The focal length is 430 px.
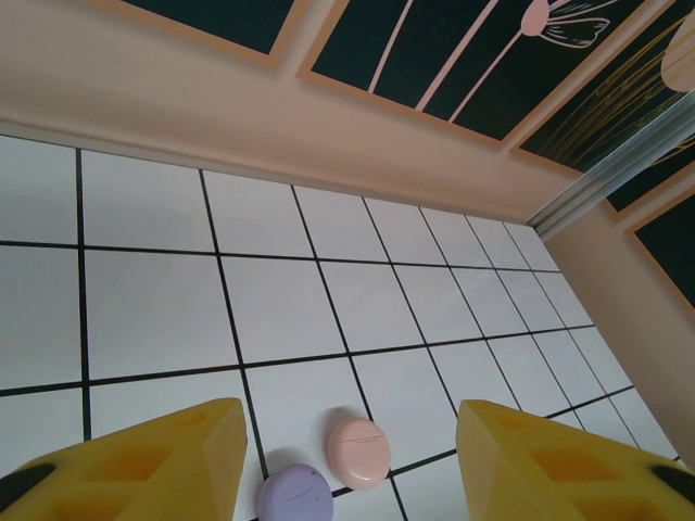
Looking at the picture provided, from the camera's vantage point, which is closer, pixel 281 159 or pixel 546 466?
pixel 546 466

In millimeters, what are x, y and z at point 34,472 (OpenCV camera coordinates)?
(-46, 31, 63)

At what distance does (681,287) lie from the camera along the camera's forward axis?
0.65 metres

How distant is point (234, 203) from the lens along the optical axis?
40.5 centimetres

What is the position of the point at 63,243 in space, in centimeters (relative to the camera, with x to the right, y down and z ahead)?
(-19.6, -1.3, 29.6)

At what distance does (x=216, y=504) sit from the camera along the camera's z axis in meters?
0.08

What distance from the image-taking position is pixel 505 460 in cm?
6.6

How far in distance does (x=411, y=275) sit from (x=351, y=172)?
148mm

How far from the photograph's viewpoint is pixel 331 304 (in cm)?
40.0

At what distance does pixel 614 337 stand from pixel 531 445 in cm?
77.6

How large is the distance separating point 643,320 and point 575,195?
0.773 ft

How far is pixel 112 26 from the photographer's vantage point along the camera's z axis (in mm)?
313

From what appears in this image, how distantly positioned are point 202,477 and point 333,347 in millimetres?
303

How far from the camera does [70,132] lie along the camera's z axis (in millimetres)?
356

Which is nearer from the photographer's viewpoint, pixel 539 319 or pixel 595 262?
pixel 539 319

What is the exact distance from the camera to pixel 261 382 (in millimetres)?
316

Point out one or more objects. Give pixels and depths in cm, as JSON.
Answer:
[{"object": "back wall", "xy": [272, 119], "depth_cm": 42.8}, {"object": "lilac case", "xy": [295, 497], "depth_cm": 26.2}, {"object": "pink case", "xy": [358, 452], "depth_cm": 30.5}]

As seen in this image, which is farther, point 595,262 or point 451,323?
point 595,262
